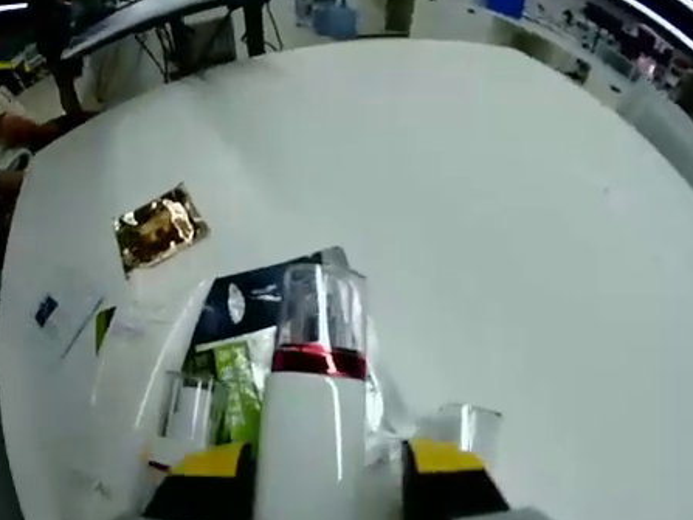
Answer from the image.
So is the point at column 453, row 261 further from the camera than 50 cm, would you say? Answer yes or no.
no
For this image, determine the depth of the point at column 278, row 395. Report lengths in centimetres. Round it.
9 cm
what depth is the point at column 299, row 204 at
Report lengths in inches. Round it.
9 in
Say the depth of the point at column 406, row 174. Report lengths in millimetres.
248 mm
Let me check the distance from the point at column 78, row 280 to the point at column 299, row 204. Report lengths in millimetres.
170 mm
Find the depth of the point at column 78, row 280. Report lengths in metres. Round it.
0.17 m
